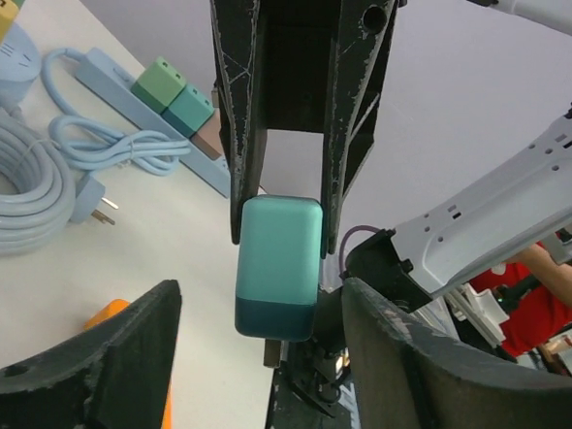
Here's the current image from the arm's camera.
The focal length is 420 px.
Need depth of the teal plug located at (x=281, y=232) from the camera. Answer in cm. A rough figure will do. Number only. 13
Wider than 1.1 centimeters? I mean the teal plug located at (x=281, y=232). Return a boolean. True
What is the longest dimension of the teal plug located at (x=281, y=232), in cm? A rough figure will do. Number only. 5
